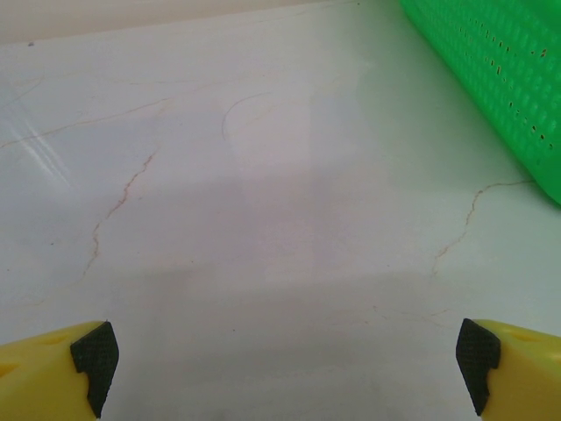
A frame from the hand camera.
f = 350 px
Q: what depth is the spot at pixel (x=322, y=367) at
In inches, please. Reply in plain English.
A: In camera coordinates, the spot at pixel (x=322, y=367) has a depth of 5.7 in.
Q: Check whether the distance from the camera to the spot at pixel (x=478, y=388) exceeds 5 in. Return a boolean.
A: false
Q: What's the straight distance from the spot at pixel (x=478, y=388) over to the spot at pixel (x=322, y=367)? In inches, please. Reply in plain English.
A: The distance of the spot at pixel (x=478, y=388) from the spot at pixel (x=322, y=367) is about 2.7 in.
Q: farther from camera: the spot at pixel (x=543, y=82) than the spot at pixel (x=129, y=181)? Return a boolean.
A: false
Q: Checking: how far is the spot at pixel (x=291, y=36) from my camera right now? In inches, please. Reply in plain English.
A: The camera is separated from the spot at pixel (x=291, y=36) by 13.0 in.
